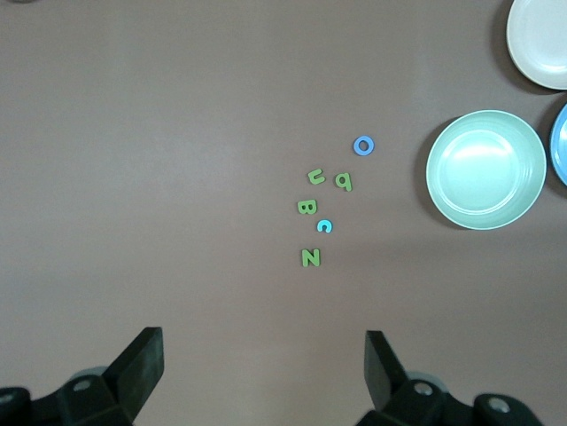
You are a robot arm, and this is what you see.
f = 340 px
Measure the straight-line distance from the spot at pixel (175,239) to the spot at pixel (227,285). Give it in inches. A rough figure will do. 5 in
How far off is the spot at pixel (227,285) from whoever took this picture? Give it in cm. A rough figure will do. 63 cm
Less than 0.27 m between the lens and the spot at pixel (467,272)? no
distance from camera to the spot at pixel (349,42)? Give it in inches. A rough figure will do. 23 in
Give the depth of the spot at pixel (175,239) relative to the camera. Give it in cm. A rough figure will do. 62 cm
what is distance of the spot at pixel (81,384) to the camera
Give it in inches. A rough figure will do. 4 in
